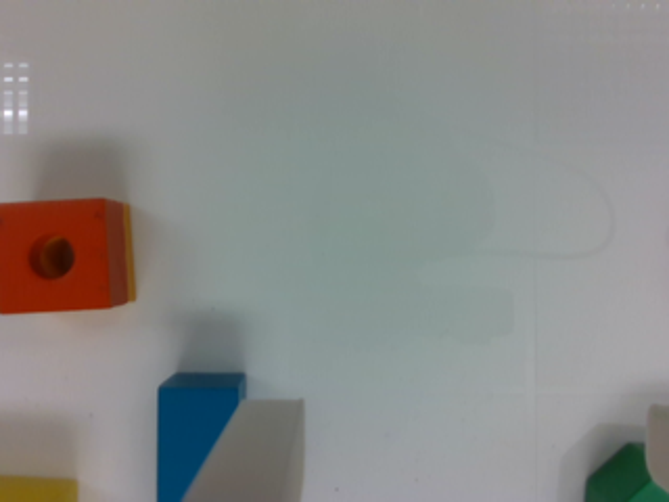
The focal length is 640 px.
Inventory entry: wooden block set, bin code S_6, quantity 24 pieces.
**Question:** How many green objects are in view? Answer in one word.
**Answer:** One

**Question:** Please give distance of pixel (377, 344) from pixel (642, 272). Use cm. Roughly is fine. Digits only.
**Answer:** 11

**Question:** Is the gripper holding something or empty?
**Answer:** Empty, with its jaws apart

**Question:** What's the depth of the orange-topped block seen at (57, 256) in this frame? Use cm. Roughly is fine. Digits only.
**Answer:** 25

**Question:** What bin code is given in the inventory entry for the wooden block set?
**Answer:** The bin code for the wooden block set is S_6.

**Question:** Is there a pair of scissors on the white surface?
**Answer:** No, there are no scissors in view.

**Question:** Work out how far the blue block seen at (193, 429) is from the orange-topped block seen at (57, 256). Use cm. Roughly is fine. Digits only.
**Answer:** 9

